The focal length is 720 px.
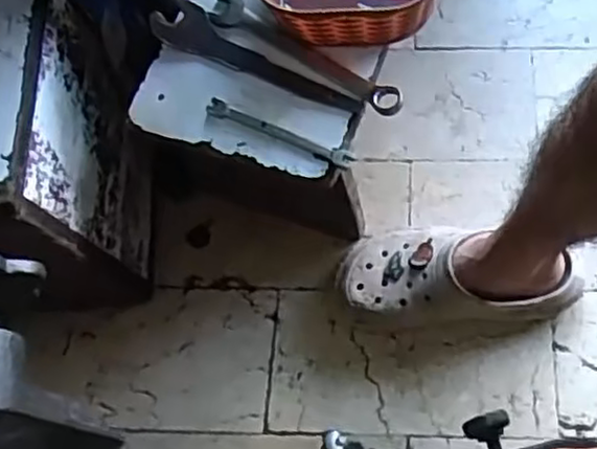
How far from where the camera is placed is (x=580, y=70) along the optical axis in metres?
0.830

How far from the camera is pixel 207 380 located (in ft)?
2.622

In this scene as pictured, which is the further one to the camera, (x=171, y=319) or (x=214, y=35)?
(x=171, y=319)

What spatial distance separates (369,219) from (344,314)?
110 mm

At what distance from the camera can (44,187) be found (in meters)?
0.619

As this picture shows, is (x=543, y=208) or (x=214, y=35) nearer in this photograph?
(x=543, y=208)

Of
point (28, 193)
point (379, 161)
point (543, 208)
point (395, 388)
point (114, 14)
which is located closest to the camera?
point (543, 208)

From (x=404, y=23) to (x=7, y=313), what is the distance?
556 mm

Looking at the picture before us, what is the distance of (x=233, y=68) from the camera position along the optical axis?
63.9 cm

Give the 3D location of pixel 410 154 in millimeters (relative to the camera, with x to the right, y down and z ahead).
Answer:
(132, -82, 835)

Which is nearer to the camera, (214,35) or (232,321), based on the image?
(214,35)

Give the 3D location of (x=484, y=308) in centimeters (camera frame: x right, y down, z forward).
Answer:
(19.3, 8.7, 73.6)

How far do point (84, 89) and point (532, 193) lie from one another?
42.4 centimetres

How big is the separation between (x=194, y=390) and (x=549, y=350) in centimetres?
37.3

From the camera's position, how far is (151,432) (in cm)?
78.7

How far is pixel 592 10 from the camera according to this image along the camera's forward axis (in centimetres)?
85.9

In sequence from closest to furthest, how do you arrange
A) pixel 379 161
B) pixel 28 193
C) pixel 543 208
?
1. pixel 543 208
2. pixel 28 193
3. pixel 379 161

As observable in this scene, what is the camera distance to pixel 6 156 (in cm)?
57.4

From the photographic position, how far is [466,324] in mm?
755

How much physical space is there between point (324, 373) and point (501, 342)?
189 millimetres

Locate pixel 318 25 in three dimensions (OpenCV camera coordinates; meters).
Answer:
(0.016, -0.164, 0.585)

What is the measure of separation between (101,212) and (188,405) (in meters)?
0.222

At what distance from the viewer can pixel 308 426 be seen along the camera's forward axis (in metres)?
0.765
